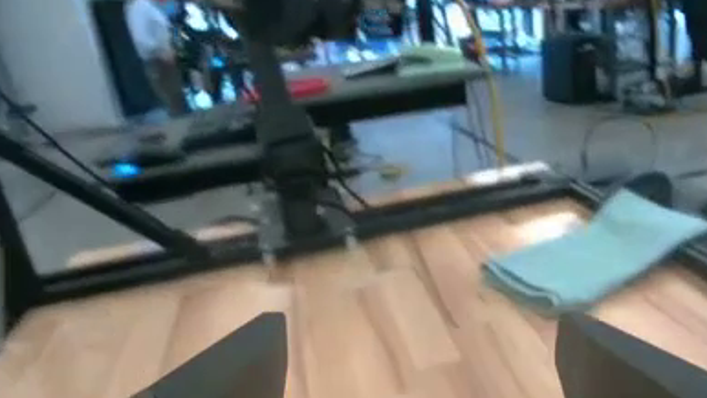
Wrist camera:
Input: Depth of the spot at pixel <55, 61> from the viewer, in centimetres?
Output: ~553.0 centimetres
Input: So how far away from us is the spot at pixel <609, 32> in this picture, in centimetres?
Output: ~490.3 centimetres
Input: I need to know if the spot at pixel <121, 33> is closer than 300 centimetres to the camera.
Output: No
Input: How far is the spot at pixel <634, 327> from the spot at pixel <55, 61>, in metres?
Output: ~5.982 metres
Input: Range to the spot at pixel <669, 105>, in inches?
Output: ~172.0 inches
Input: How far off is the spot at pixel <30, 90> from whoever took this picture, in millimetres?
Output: ~5562 millimetres
